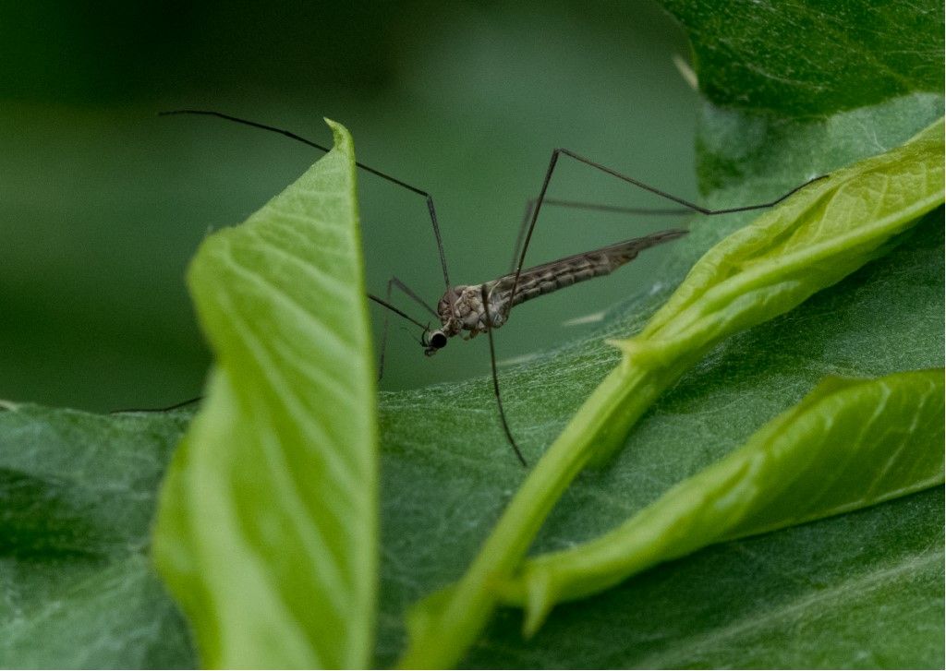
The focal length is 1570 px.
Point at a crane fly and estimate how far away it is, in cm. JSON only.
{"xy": [518, 280], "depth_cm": 11.1}
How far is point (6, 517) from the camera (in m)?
0.072
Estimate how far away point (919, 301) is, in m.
0.083
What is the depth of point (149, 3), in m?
0.110
